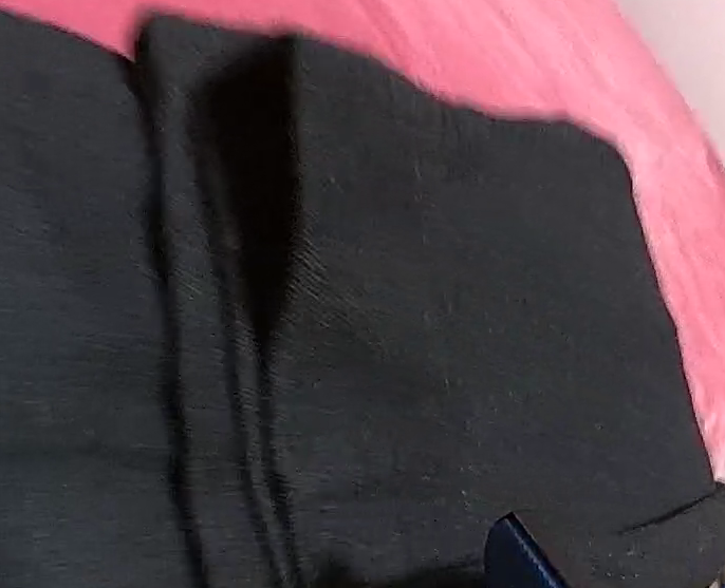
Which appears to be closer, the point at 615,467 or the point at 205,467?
the point at 205,467

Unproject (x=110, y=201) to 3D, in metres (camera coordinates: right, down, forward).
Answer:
(-0.061, -0.023, 0.149)

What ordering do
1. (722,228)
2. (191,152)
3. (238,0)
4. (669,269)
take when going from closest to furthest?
(191,152), (238,0), (669,269), (722,228)

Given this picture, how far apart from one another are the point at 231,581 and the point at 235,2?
212 millimetres

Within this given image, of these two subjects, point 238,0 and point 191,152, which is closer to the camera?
point 191,152

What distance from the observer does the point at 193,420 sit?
135mm

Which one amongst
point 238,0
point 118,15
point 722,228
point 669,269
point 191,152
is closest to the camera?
point 191,152

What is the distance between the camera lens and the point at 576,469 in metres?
0.204

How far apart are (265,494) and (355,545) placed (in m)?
0.025

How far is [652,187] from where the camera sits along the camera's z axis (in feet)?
1.803

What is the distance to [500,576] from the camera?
0.350 ft

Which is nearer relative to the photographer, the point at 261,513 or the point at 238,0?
the point at 261,513

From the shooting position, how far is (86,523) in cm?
11.1

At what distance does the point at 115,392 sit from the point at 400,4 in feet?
0.951

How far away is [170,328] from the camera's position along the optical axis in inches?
5.64

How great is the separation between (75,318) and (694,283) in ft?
1.837

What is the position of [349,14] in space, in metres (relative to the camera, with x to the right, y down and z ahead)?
(-0.001, -0.134, 0.294)

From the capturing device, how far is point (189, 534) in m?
0.124

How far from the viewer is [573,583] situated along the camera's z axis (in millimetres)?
87

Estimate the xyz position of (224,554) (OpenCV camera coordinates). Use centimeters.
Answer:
(-2.7, 5.4, 12.5)

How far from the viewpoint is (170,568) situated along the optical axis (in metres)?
0.118

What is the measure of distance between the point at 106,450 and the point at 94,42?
120 millimetres

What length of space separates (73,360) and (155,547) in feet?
0.142
